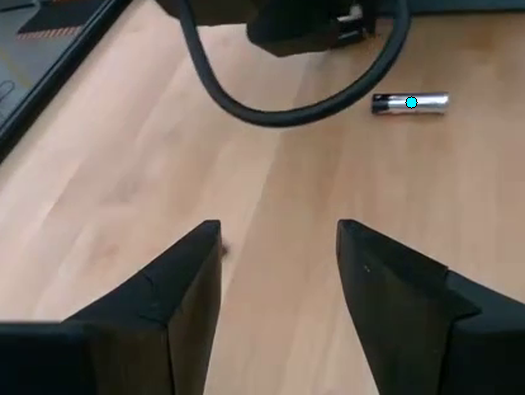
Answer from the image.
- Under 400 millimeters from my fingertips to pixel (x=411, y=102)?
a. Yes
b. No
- a.
